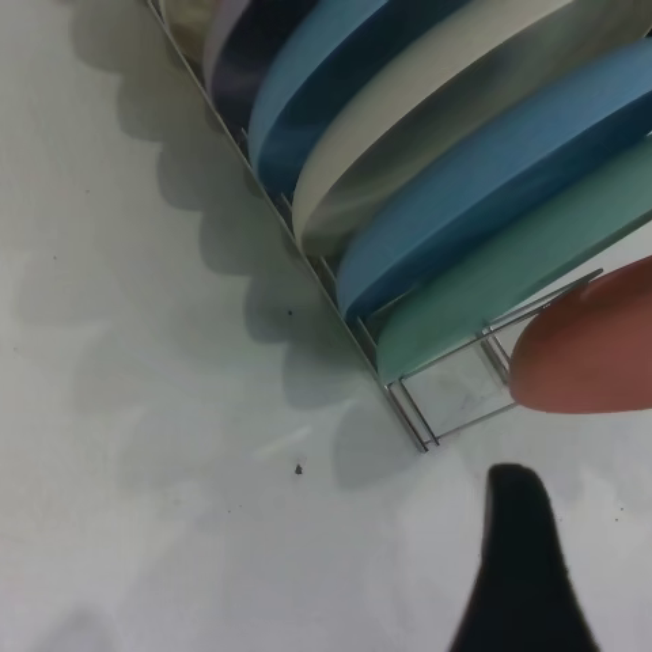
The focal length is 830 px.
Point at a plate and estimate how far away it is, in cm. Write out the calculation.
Pixel: (633, 189)
Opposite edges: (540, 207), (578, 266)
Span in the image = √((578 − 540)² + (266 − 207)²) = 70 px
Actual span ≈ 2.5 cm
Depth = focal length × actual span ÷ span in the image = 830 × 2.5 ÷ 70 = 29.6 cm
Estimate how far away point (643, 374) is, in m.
0.294
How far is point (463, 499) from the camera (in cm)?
44.2
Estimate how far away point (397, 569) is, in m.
0.401
